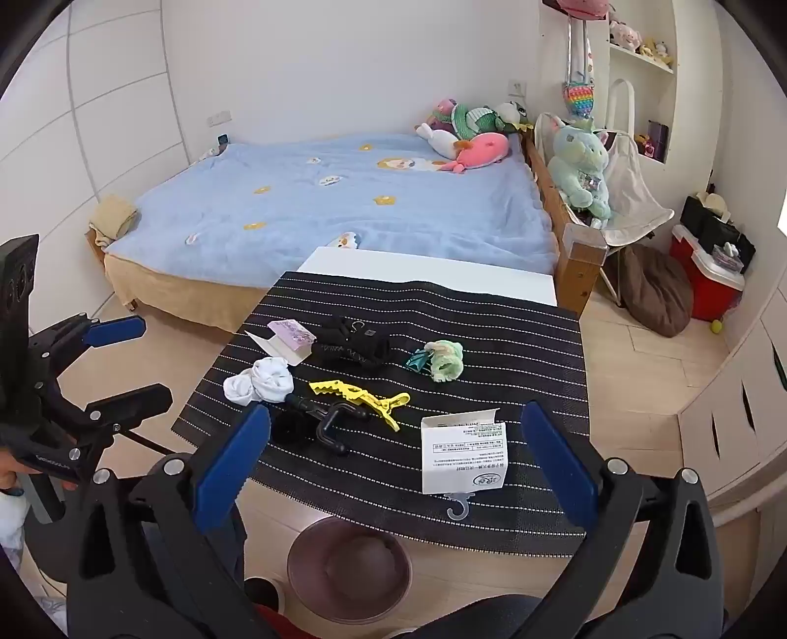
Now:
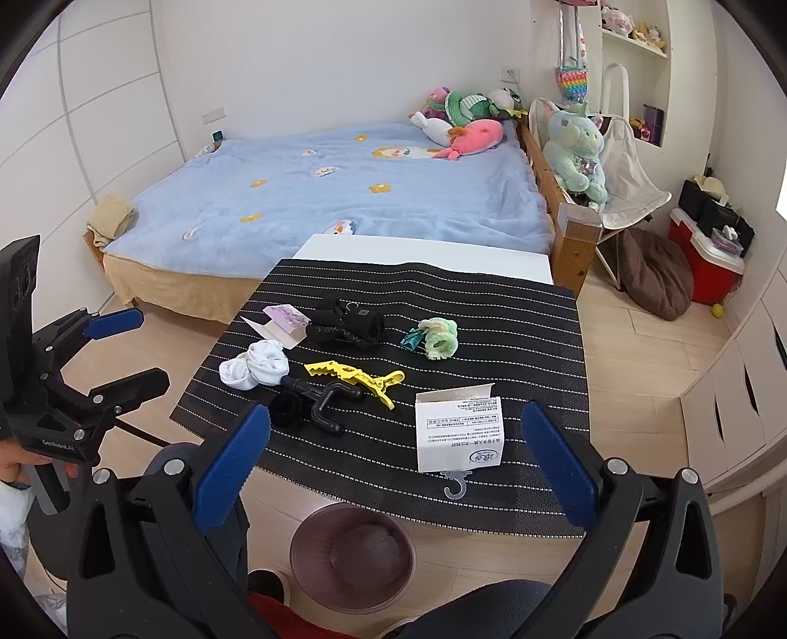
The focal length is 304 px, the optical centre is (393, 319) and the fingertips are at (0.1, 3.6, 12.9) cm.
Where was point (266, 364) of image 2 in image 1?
[271, 382]
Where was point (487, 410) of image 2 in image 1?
[492, 436]
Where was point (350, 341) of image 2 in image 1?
[356, 360]
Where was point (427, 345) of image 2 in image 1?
[432, 367]
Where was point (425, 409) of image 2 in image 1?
[431, 434]
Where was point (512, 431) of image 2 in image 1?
[515, 455]
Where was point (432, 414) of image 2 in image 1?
[438, 439]
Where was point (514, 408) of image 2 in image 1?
[517, 432]
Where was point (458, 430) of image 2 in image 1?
[463, 455]
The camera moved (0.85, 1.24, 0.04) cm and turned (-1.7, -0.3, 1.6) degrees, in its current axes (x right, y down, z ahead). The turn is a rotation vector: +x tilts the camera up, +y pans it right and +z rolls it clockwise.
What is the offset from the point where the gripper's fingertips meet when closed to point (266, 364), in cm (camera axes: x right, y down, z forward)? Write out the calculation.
Same point in image 1: (271, 382)
Lens distortion: too large to triangulate
Estimated depth ≈ 27.6 cm
Right of the camera ≈ -12.4 cm
Down from the camera ≈ 4.5 cm
From the fingertips = (right, down, depth) − fingertips = (-12.4, 4.5, 27.6) − (0.1, 3.6, 12.9) = (-12.5, 0.9, 14.7) cm
Between the fingers? no
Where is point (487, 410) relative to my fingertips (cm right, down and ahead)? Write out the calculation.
Same point in image 1: (492, 436)
Lens distortion: too large to triangulate
Estimated depth ≈ 20.9 cm
Right of the camera ≈ 6.9 cm
Down from the camera ≈ 6.7 cm
From the fingertips = (right, down, depth) − fingertips = (6.9, 6.7, 20.9) − (0.1, 3.6, 12.9) = (6.8, 3.1, 8.0) cm
Between the fingers? no
